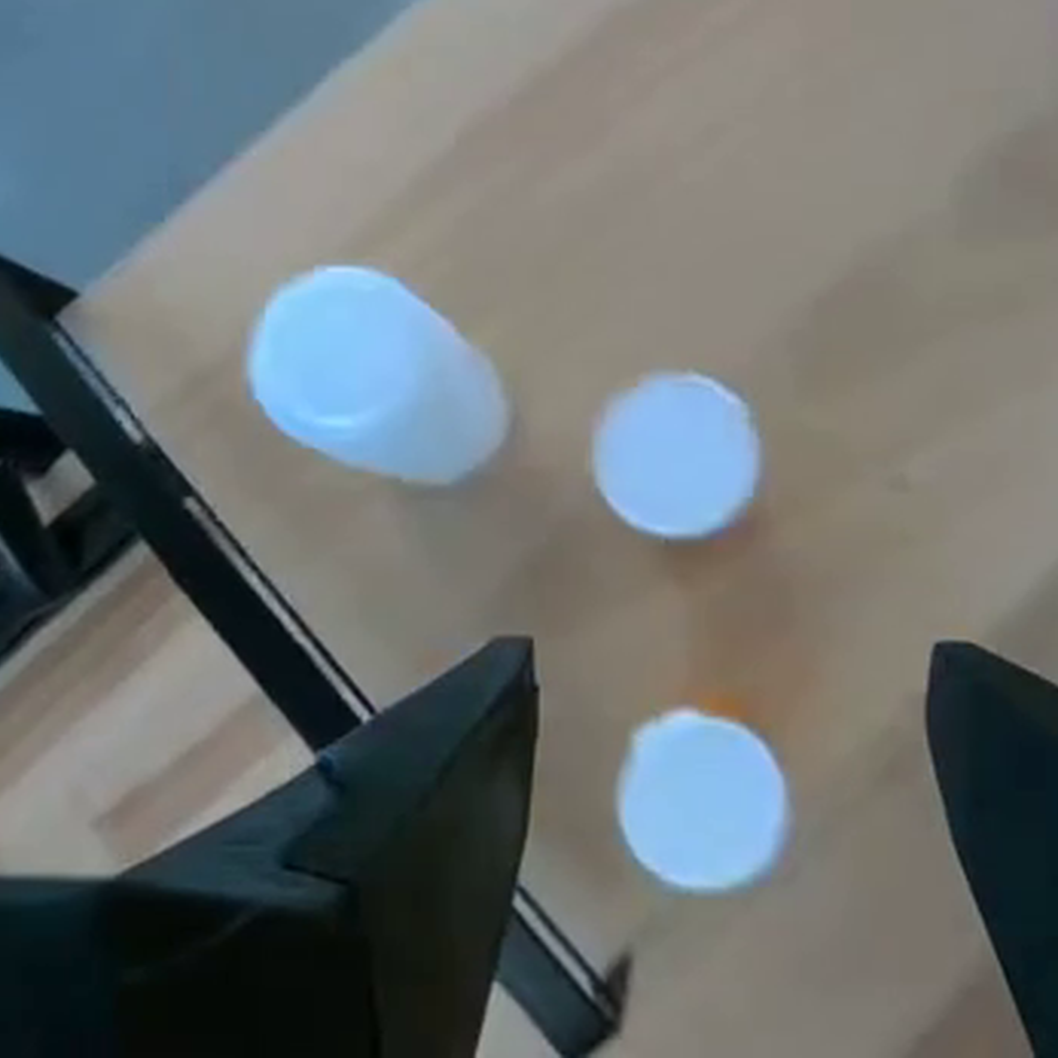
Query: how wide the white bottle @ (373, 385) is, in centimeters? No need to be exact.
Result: Maybe 3 cm.
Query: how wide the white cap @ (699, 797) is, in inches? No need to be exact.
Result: Roughly 1 in.
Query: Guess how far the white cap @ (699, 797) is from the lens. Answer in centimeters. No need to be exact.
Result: Around 15 cm.
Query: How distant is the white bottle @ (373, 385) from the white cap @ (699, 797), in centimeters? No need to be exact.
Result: Roughly 8 cm in a straight line.
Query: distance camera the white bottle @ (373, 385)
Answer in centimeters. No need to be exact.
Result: The camera is 16 cm from the white bottle @ (373, 385).
